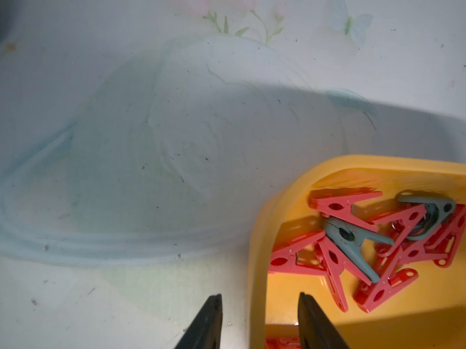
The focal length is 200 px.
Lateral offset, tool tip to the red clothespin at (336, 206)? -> The side-to-side move that centers the gripper on the red clothespin at (336, 206) is 5 cm to the right.
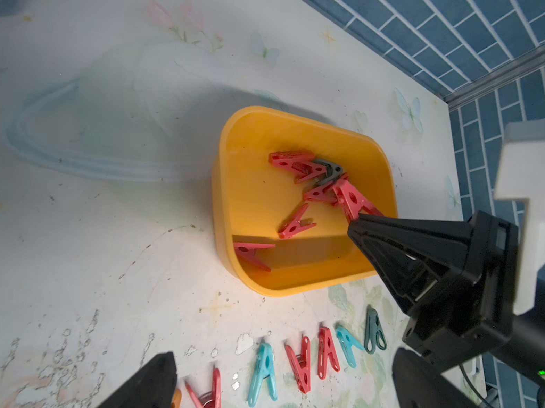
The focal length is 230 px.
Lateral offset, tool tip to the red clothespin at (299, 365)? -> The side-to-side move that centers the gripper on the red clothespin at (299, 365) is 2 cm to the right.
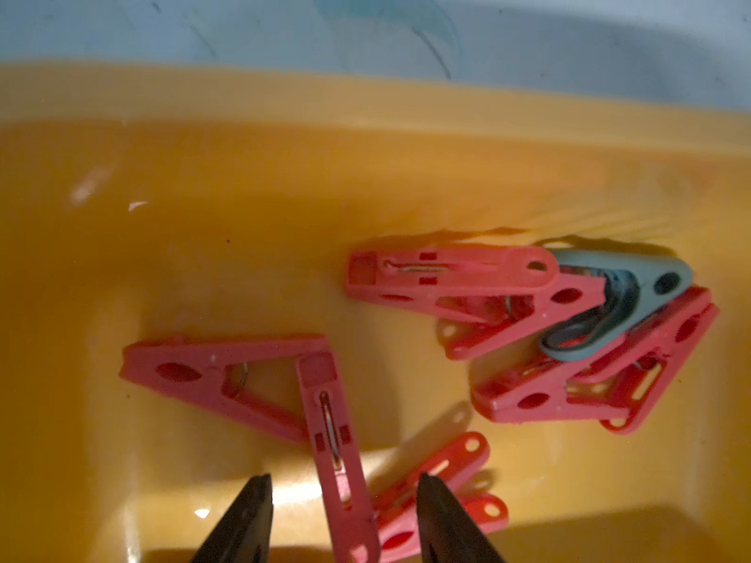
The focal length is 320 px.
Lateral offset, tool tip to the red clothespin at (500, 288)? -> The side-to-side move that centers the gripper on the red clothespin at (500, 288) is 5 cm to the right.
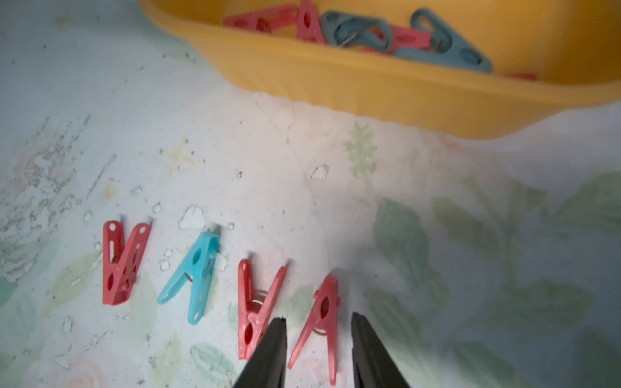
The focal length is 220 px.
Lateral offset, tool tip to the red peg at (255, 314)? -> The side-to-side move that centers the gripper on the red peg at (255, 314) is 4 cm to the left.
